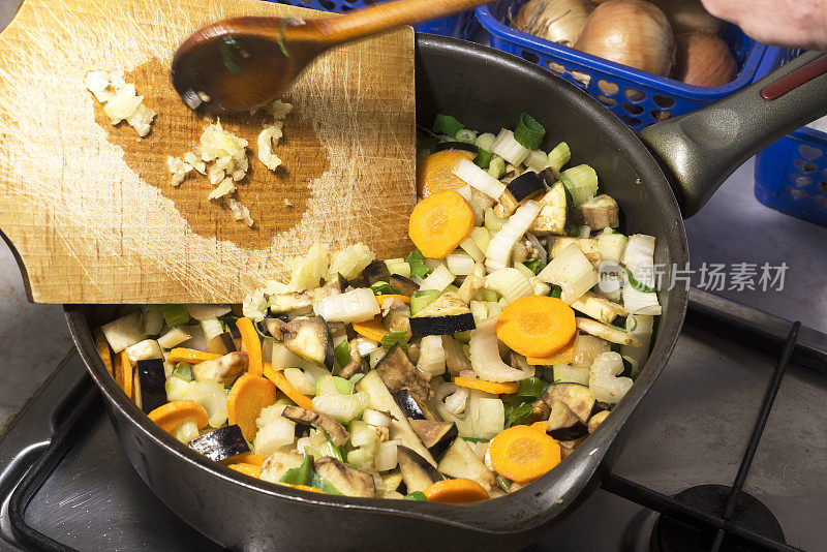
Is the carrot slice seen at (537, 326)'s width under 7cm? yes
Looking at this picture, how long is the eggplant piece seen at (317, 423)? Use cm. 3.0
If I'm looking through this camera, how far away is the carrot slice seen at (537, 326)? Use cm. 53.3
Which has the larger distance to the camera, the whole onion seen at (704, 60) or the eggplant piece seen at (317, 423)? whole onion
